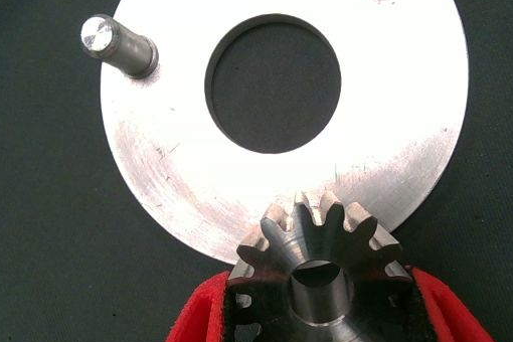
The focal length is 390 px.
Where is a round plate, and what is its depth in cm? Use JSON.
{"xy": [382, 152], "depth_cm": 13.3}
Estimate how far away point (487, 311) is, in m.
0.137
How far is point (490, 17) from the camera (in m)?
0.133
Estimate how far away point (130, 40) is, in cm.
12.4
